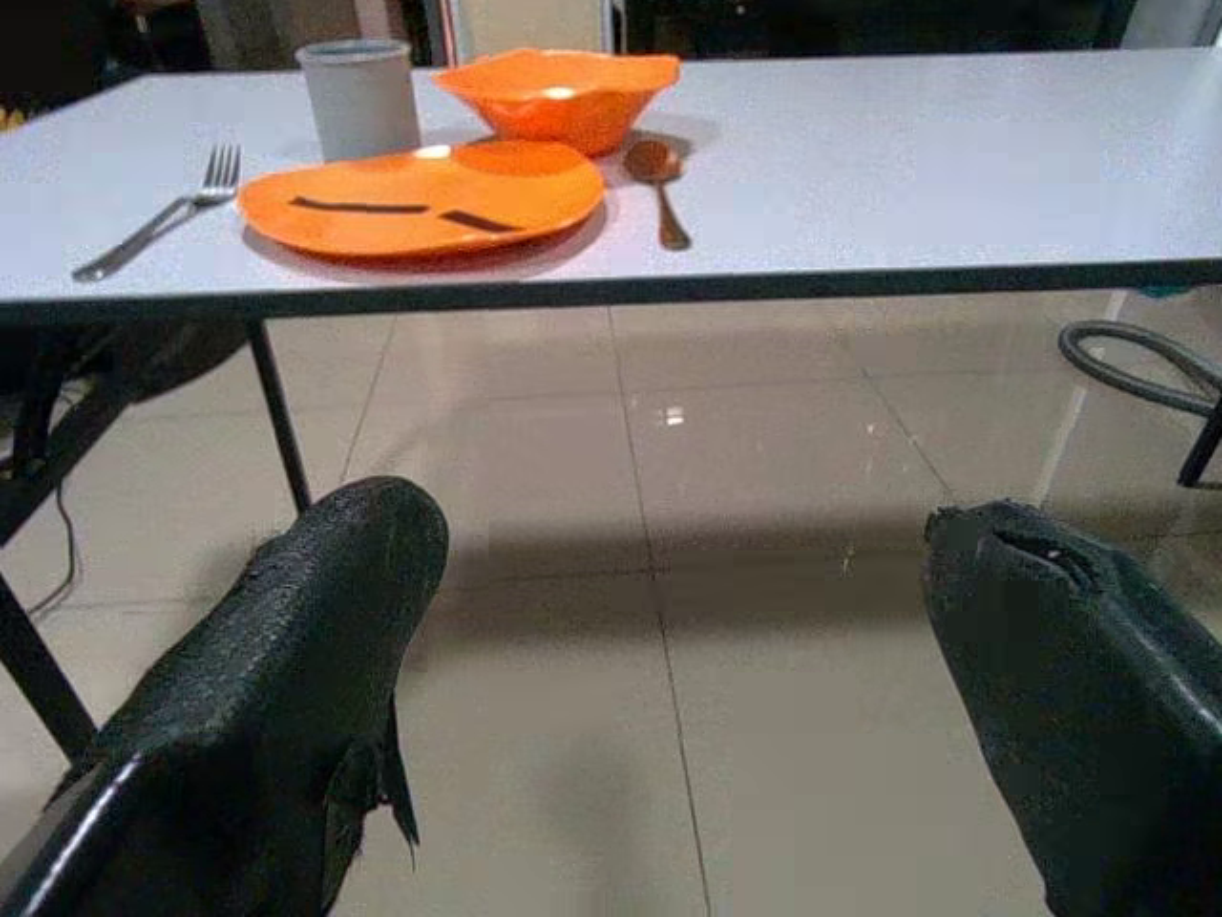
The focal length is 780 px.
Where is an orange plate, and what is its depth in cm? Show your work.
Pixel: (499, 191)
Opposite edges: (246, 218), (602, 184)
Size in the image = √((602 - 246)² + (218 - 184)²) = 358 px
True size ≈ 21.0 cm
Distance = focal length × true size / size in the image = 780 × 21.0 / 358 = 45.8 cm
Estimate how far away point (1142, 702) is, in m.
0.06
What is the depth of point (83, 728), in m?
0.69
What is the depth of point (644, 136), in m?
0.63
